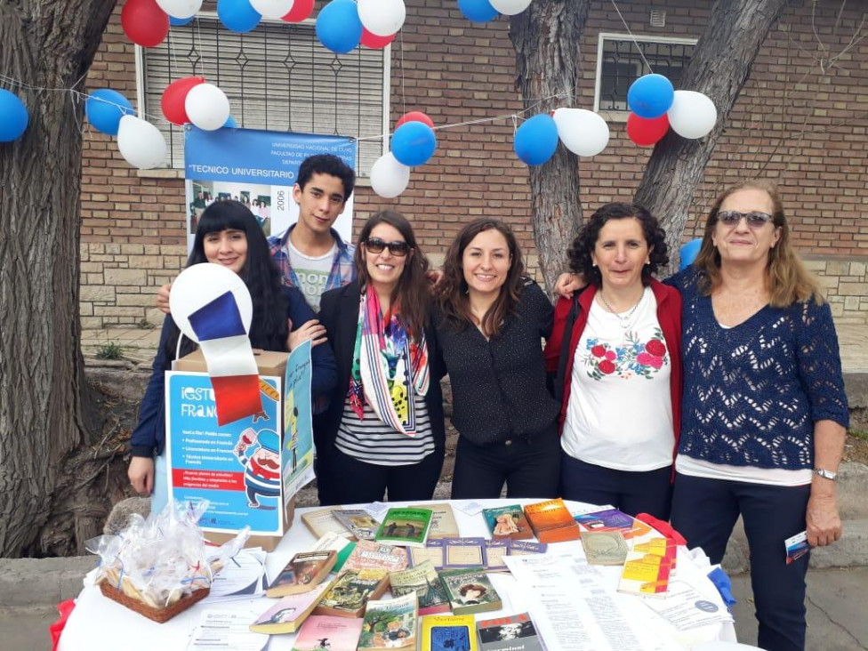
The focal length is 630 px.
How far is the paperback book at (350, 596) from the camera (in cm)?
151.7
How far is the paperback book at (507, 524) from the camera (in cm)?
194.9
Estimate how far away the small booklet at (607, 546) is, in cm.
180.3
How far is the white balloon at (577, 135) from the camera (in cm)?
322.9
